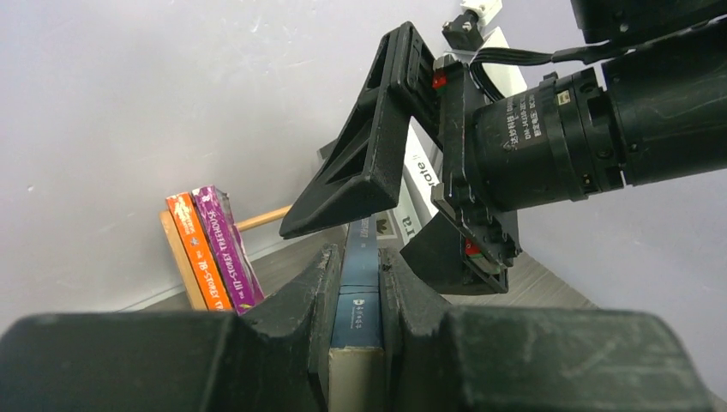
Input: So how far away from us is the spot at pixel (119, 104) in this picture? Measure in cm. Reply in plain English.
Output: 41.8 cm.
Input: Range to the spot at pixel (687, 202)? Measure in cm. Reply in plain English.
Output: Its depth is about 52.7 cm.
Input: At what distance from the camera does the spot at pixel (357, 299) appear? Measure in cm. Reply in plain English.
Output: Its depth is about 11.3 cm.
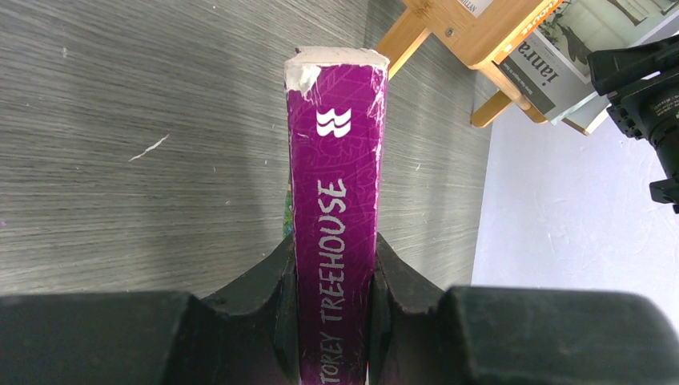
Input: So how far away from us is the spot at pixel (353, 128) in this picture? Measure in cm. Reply in plain English.
Output: 8.1 cm.
Input: Range to the spot at pixel (77, 280)? Measure in cm. Reply in plain English.
Output: Its depth is about 17.1 cm.
Input: At what distance from the camera does the spot at pixel (455, 327) appear? Measure in cm. Reply in plain English.
Output: Its depth is about 3.8 cm.
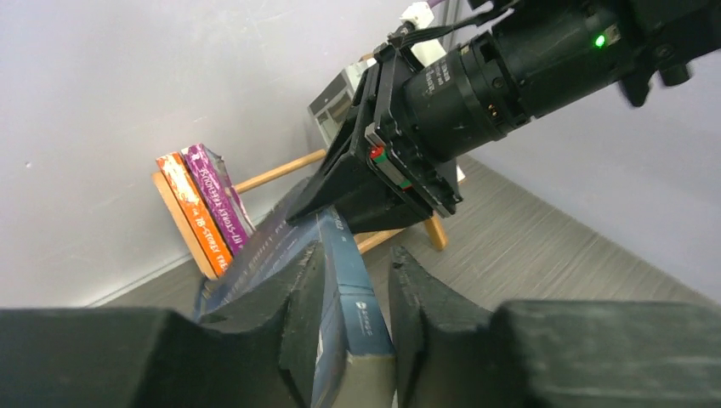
Input: So how far away from us is the spot at pixel (617, 74) in this picture? Measure in cm. Reply in plain English.
Output: 17.1 cm.
Input: Range to the spot at pixel (464, 192)? Measure in cm. Reply in plain English.
Output: Its depth is about 73.1 cm.
Input: At what distance from the camera does the spot at pixel (134, 266) appear? Measure in cm. Reply in plain English.
Output: Its depth is about 57.9 cm.
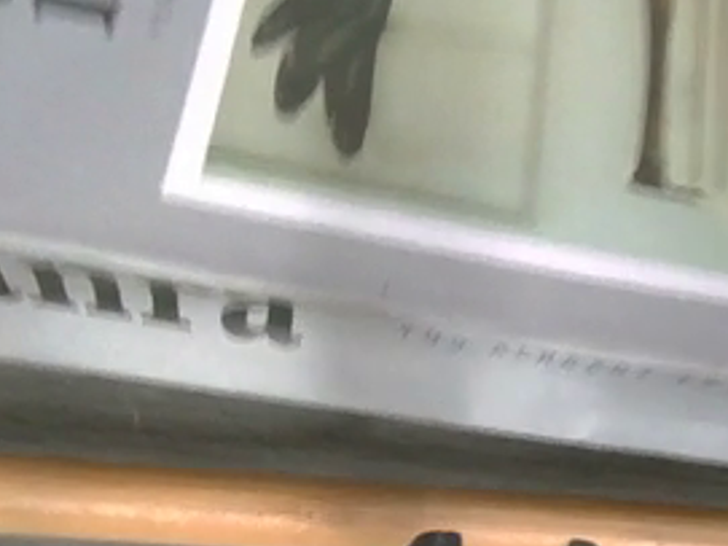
Input: So how far away from us is the spot at pixel (552, 340) in this picture? Measure in cm. Reply in plain English.
Output: 18.5 cm.
Input: Range to the spot at pixel (245, 447)? Measure in cm. Reply in plain English.
Output: Its depth is about 26.0 cm.
Input: At what distance from the camera does the spot at pixel (218, 146) appear? Measure in cm. Reply in plain English.
Output: Its depth is about 19.4 cm.
